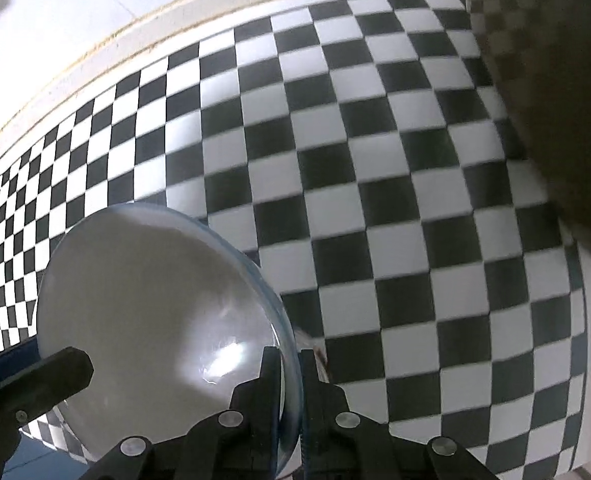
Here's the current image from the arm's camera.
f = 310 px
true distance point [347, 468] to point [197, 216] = 0.244 m.
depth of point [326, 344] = 0.229 m.
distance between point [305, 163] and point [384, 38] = 0.153 m.
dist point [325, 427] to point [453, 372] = 0.182 m.
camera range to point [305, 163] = 0.250 m.
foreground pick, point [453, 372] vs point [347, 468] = Point [347, 468].
